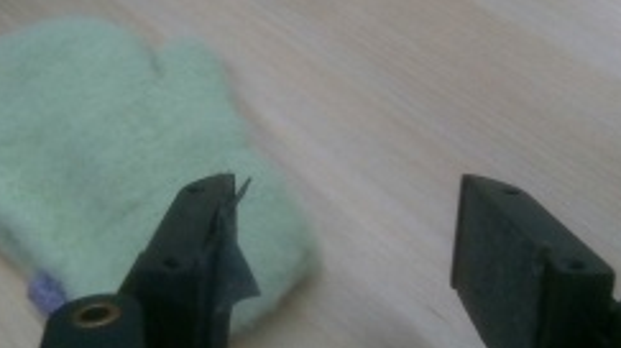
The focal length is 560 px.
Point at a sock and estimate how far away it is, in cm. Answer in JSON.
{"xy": [83, 121], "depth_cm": 14.6}
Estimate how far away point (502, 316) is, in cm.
8.3
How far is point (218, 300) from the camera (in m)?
0.082
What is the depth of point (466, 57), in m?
0.179
